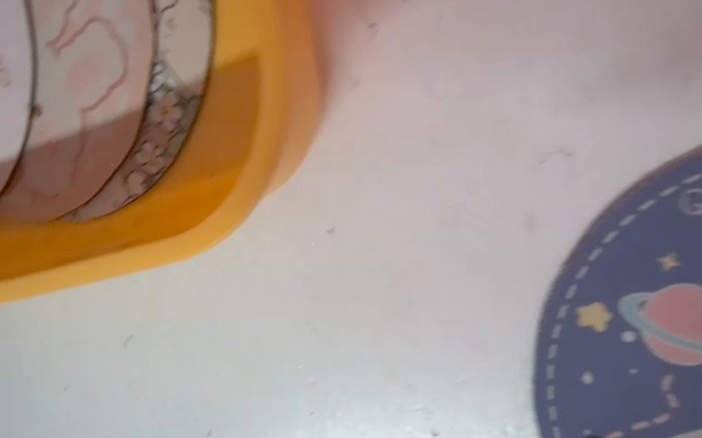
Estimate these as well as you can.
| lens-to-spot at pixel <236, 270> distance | 23.0 centimeters |
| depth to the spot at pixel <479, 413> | 20.2 centimeters |
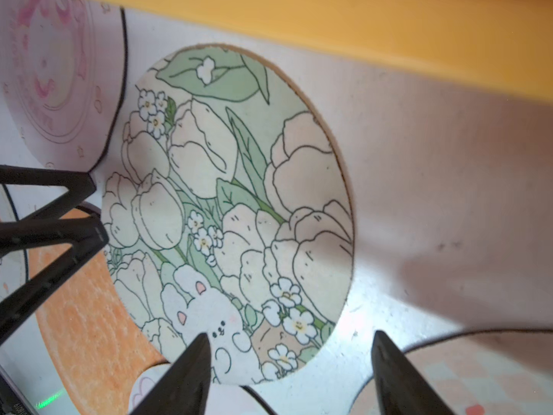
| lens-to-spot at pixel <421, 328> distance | 11.0 centimeters |
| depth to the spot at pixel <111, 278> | 21.6 centimeters |
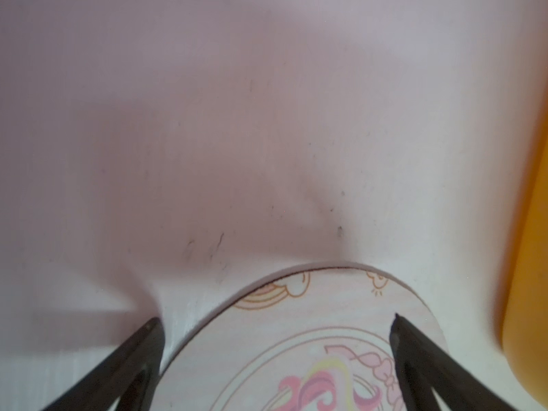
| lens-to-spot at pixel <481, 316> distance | 14.1 centimeters |
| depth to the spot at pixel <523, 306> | 12.9 centimeters |
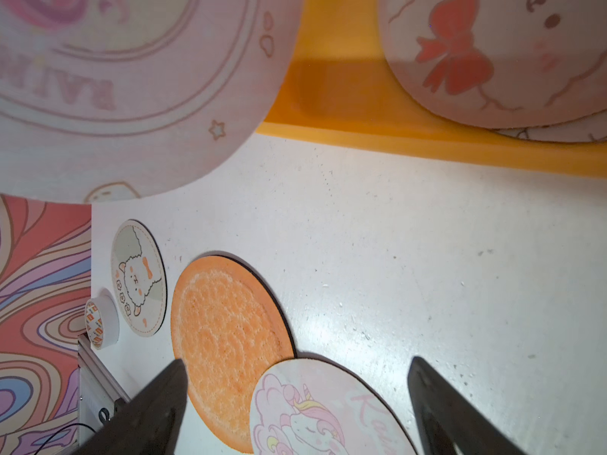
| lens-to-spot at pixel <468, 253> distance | 17.3 centimeters |
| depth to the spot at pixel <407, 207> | 19.2 centimeters |
